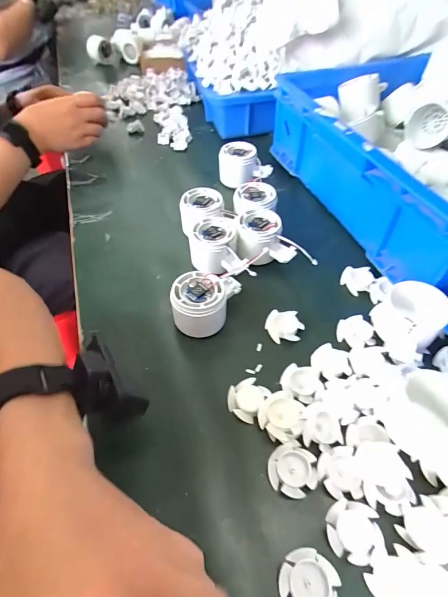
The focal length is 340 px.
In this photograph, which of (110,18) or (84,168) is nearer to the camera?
(84,168)

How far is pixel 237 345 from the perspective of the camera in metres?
0.376

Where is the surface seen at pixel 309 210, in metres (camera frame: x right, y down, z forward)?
(0.129, -0.131, 0.520)

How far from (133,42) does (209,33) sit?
0.330 m

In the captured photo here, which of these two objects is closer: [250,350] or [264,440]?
[264,440]

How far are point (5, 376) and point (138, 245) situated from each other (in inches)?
11.73

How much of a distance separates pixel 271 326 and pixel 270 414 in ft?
0.358

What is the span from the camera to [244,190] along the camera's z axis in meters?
0.476

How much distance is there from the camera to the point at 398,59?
604 millimetres

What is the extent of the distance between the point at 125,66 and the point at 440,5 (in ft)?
2.364

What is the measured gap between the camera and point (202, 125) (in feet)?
2.320

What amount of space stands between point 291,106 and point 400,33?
255mm

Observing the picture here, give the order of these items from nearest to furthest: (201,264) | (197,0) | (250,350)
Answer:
(250,350), (201,264), (197,0)

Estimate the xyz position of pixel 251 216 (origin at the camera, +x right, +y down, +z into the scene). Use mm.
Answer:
(35, -104, 443)

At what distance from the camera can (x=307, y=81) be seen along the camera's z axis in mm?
557

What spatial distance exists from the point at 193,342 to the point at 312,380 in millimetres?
135

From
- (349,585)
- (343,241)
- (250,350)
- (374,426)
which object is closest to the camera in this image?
(349,585)

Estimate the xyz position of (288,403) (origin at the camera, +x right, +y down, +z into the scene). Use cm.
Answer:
(5.9, 9.7, 30.5)

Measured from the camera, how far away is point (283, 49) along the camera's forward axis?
59.3 centimetres

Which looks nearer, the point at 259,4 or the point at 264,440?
the point at 264,440

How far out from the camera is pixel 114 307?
405 millimetres

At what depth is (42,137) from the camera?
0.556 m

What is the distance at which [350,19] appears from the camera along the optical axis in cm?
58.5
